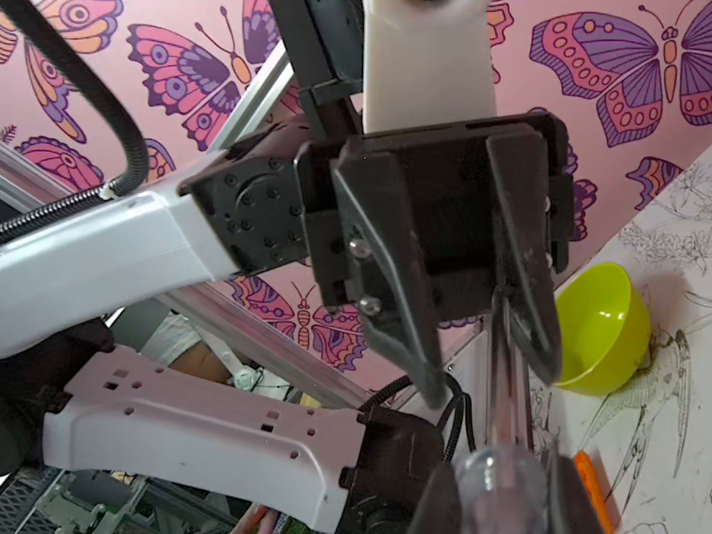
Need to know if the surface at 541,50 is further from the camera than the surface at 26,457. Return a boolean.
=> True
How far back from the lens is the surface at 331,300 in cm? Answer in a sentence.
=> Looking through the camera, the surface at 331,300 is about 21.9 centimetres away.
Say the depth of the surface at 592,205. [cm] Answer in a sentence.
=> From the lens, the surface at 592,205 is about 60.5 centimetres away.
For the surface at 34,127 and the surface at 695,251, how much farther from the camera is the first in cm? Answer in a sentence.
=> The surface at 34,127 is farther from the camera than the surface at 695,251 by 32.1 centimetres.
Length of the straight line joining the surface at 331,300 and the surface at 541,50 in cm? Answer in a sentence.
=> The distance of the surface at 331,300 from the surface at 541,50 is about 43.5 centimetres.
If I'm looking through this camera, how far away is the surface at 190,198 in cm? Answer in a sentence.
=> The estimated depth of the surface at 190,198 from the camera is 29.6 centimetres.
